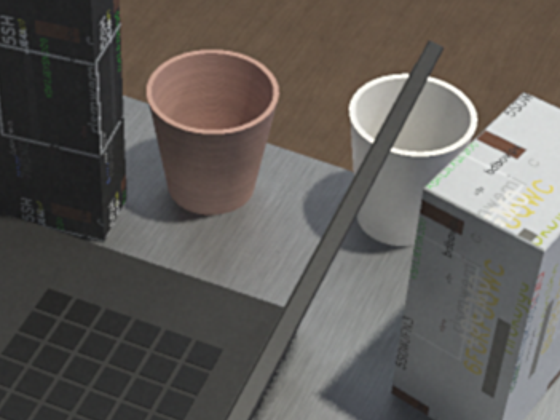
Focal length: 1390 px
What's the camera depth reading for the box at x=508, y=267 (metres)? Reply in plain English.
From where the picture was taken, the box at x=508, y=267 is about 0.662 metres away.
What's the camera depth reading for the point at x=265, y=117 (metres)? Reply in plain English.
From where the picture was taken, the point at x=265, y=117 is about 0.821 metres away.
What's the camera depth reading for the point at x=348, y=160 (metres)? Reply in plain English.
From where the picture was taken, the point at x=348, y=160 is about 2.098 metres away.
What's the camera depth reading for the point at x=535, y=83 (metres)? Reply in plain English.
From where the picture was taken, the point at x=535, y=83 is about 2.250 metres away.
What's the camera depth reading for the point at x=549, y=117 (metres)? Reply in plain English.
From where the picture was taken, the point at x=549, y=117 is about 0.709 metres away.
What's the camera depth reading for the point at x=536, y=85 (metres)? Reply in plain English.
From where the picture was taken, the point at x=536, y=85 is about 2.247 metres away.
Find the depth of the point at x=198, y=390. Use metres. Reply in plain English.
The camera sees the point at x=198, y=390 at a depth of 0.754 metres.
